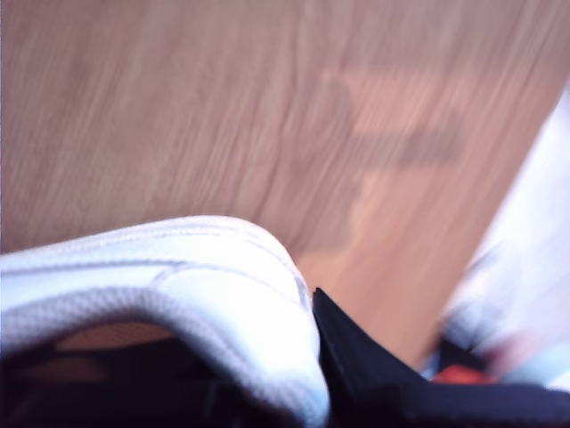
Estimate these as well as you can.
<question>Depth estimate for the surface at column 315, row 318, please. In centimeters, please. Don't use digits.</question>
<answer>eleven centimetres</answer>
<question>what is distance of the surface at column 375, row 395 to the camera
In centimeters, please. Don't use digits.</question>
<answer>seven centimetres</answer>
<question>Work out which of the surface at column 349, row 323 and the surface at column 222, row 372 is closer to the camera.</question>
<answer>the surface at column 222, row 372</answer>
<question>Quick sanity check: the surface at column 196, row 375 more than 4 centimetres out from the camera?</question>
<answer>yes</answer>
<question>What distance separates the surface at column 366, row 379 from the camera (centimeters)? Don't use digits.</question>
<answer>eight centimetres</answer>
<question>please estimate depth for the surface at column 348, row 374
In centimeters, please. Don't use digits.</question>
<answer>eight centimetres</answer>
